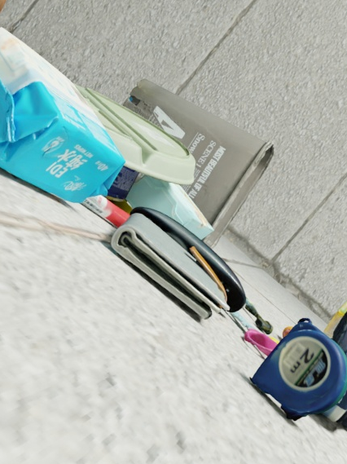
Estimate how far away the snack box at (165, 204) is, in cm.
89.9
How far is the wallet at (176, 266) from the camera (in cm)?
61.0
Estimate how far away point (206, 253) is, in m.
0.685
